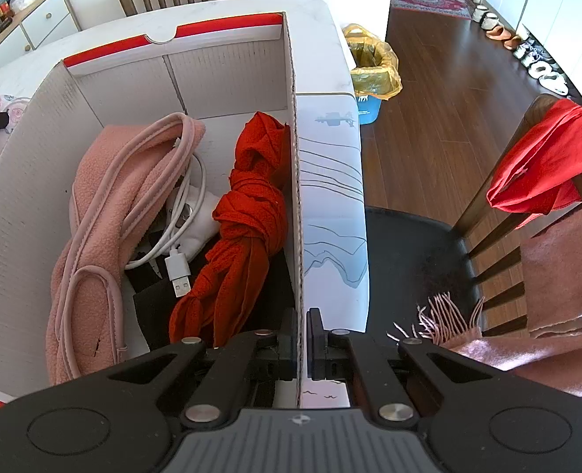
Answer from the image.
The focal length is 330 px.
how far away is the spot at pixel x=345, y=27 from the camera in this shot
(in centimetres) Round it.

110 cm.

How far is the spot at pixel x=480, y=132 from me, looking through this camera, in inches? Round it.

48 in.

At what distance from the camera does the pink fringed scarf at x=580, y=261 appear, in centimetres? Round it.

25 cm.

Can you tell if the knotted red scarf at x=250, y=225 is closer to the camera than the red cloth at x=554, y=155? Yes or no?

Yes.

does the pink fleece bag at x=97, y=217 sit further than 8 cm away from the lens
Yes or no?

Yes.

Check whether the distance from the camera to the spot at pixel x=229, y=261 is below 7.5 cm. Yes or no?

No.

